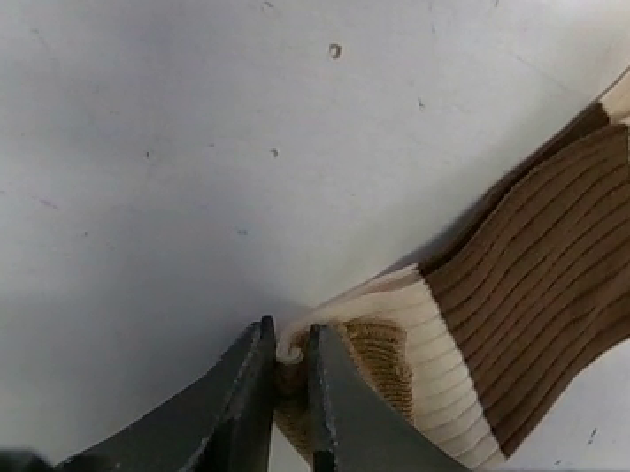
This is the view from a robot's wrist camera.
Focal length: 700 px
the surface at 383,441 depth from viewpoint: 8cm
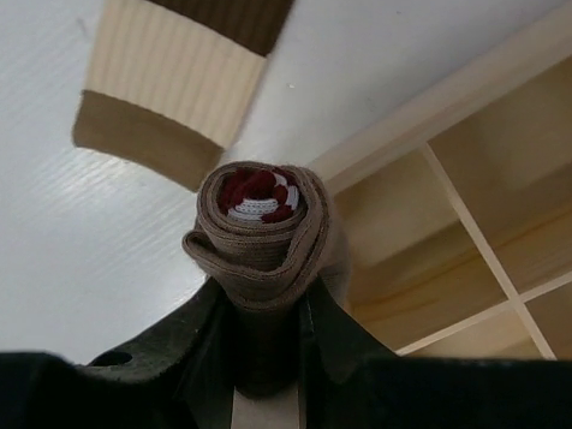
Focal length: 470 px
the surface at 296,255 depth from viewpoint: 11cm
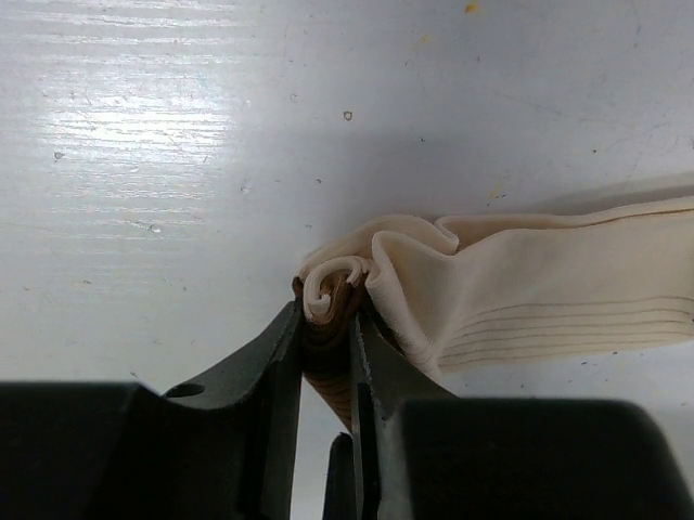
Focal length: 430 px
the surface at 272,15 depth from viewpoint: 11cm
